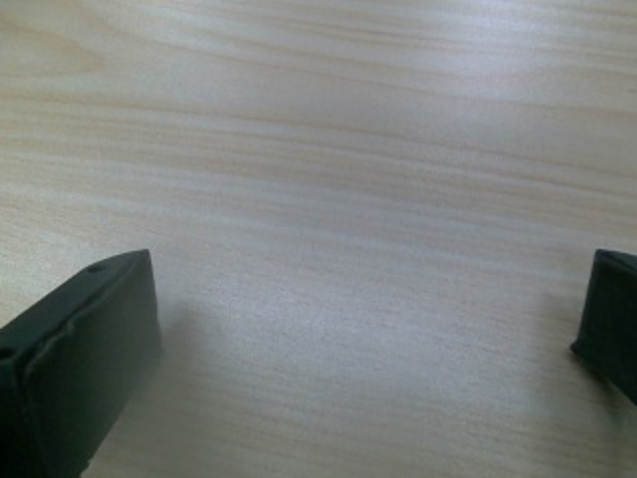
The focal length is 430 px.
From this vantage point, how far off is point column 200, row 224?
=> 11.2 cm
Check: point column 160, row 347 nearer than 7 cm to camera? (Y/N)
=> N
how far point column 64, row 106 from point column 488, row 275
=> 13.0 cm
